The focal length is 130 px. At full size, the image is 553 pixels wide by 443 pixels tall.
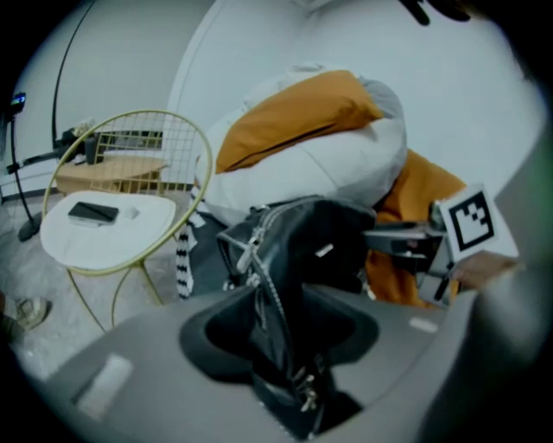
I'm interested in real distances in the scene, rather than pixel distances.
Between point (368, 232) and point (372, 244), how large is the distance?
0.065 ft

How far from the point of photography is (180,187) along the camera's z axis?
3.826ft

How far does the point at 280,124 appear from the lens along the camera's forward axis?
26.3cm

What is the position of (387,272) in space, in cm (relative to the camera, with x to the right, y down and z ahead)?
(26.9, 12.2, 24.8)

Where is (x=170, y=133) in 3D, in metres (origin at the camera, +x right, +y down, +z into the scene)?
(-0.977, -0.815, 0.863)

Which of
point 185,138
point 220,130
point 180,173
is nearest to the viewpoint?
point 220,130

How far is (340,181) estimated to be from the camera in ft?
0.741

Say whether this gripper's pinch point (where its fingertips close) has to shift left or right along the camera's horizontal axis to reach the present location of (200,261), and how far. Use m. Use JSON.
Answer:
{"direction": "left", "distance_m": 0.215}

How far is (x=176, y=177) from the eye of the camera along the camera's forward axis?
1103mm

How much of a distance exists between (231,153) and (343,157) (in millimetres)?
339

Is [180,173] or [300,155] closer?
[300,155]

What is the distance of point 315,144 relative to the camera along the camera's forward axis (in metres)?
0.236

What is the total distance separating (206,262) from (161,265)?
554 mm

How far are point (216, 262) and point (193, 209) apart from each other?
148mm

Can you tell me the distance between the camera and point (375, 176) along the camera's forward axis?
20.8cm

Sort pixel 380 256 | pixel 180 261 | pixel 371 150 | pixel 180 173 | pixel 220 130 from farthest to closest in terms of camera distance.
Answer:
pixel 180 173
pixel 220 130
pixel 180 261
pixel 380 256
pixel 371 150

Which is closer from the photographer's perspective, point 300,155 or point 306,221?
point 306,221

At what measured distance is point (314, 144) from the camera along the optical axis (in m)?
0.238

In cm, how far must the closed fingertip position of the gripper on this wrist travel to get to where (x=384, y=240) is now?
15.1

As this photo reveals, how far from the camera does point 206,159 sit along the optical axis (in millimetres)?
465

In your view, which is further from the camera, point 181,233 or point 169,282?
point 169,282

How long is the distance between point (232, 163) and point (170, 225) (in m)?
0.269

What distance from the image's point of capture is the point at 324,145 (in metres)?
0.226

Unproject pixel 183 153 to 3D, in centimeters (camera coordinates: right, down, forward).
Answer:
(-89.7, -66.1, 101.6)

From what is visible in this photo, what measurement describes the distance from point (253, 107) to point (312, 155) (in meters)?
0.324

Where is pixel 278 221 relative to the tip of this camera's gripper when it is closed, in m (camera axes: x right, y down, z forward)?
(-0.006, -0.054, 0.004)

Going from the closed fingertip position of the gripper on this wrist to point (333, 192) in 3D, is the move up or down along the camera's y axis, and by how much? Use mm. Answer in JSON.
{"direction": "up", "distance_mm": 110}
